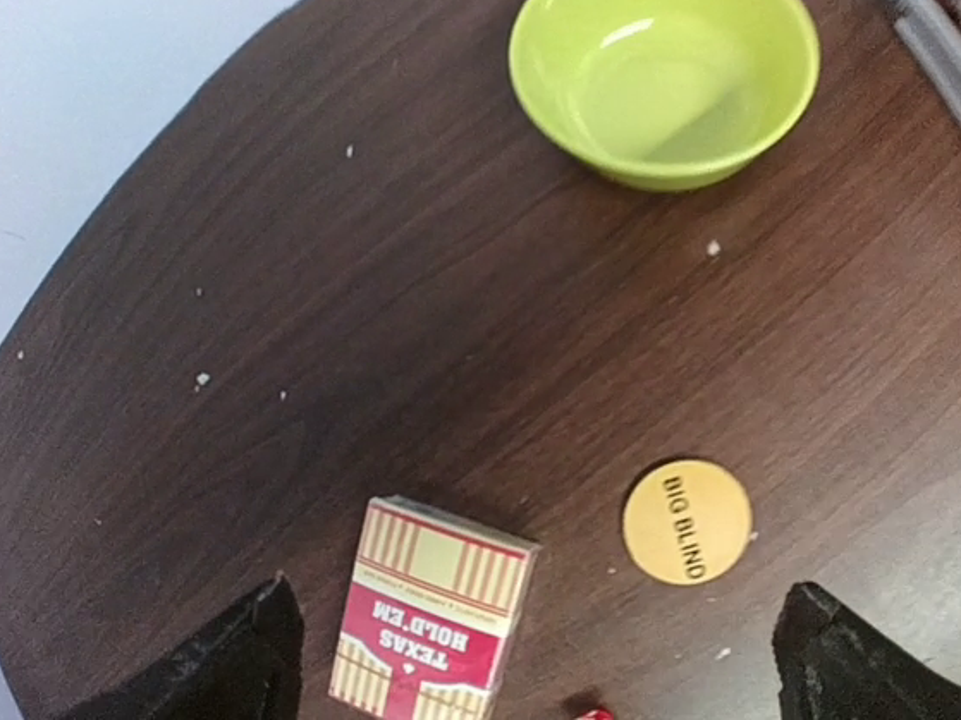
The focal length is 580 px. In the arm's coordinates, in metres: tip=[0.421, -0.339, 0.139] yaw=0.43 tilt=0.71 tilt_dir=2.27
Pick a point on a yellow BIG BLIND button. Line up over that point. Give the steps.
Yellow BIG BLIND button: pixel (686, 523)
Spot straight below the gripper: (608, 543)
Gap right in the image ≈ 0.029 m
Gap up in the image ≈ 0.008 m
Image right, in the arm's axes = (cos(yaw), sin(yaw)) = (cos(0.43), sin(0.43)) = (0.909, 0.417)
Image up, in the arm's axes = (-sin(yaw), cos(yaw)) = (-0.417, 0.909)
Move = gap right × image right + gap up × image up = 0.029 × (0.909, 0.417) + 0.008 × (-0.417, 0.909) = (0.023, 0.019) m
New position = tip + move = (0.421, -0.339) + (0.023, 0.019) = (0.444, -0.320) m
Distance to move = √(0.023² + 0.019²) = 0.030 m
Lined up before the move (within 0.02 m)? 0.030 ≥ 0.02, so no
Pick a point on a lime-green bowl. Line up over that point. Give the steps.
Lime-green bowl: pixel (664, 57)
Spot straight below the gripper: (608, 543)
Gap right in the image ≈ 0.033 m
Gap up in the image ≈ 0.199 m
Image right, in the arm's axes = (cos(yaw), sin(yaw)) = (cos(0.43), sin(0.43)) = (0.909, 0.417)
Image up, in the arm's axes = (-sin(yaw), cos(yaw)) = (-0.417, 0.909)
Move = gap right × image right + gap up × image up = 0.033 × (0.909, 0.417) + 0.199 × (-0.417, 0.909) = (-0.053, 0.195) m
New position = tip + move = (0.421, -0.339) + (-0.053, 0.195) = (0.368, -0.144) m
Distance to move = √((-0.053)² + 0.195²) = 0.202 m
Lined up before the move (within 0.02 m)? 0.202 ≥ 0.02, so no
